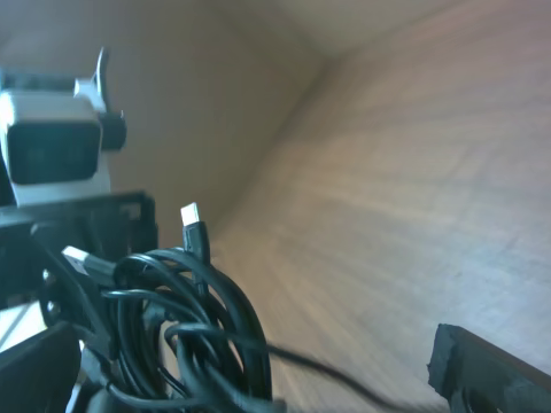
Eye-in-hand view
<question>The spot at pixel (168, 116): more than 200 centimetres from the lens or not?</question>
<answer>No.</answer>
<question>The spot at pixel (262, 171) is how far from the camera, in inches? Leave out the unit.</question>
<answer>35.2</answer>
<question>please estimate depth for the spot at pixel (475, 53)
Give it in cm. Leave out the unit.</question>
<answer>49.3</answer>
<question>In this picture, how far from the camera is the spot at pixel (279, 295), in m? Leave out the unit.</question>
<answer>0.524</answer>
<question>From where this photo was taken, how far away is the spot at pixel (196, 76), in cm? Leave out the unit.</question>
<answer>89.5</answer>
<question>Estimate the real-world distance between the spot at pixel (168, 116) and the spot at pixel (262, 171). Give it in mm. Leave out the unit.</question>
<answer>264</answer>
